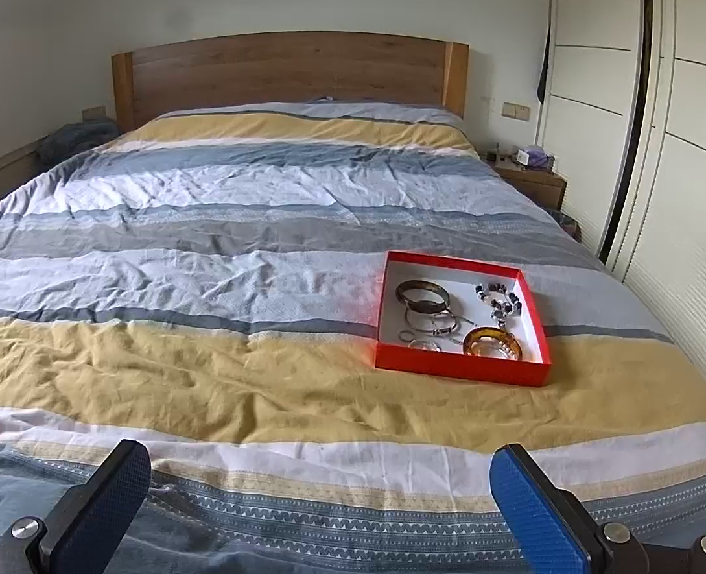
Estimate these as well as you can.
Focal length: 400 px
[request] Judge whether the point at [436, 46] lies more than 360 centimeters away from the camera. Return a boolean.
[reply] false
[request] Can you tell how far the point at [68, 423] is from the camera (cm)? Roughly is fine. Digits only.
[reply] 32
[request] Camera distance of the point at [159, 398] (cm)? Roughly is fine. Digits only.
[reply] 36
[request] Could you tell me how far apart the point at [176, 207] and the point at [243, 11] really are (cm)? Roughly is fine. Digits only.
[reply] 148
[request] What is the distance between the camera and the point at [194, 141] (cm)? Roughly is fine. Digits only.
[reply] 145
[request] What's the distance from my viewpoint to the point at [176, 207] (cm)? Roughly is fine. Digits only.
[reply] 85
[request] Could you tell me how far apart the point at [442, 478] and the point at [68, 423] really are (cm)? Roughly is fine. Digits only.
[reply] 38
[request] How far apart, point to point, are the point at [194, 141] and the point at [159, 398] (cm)? Roughly is fine. Digits only.
[reply] 137
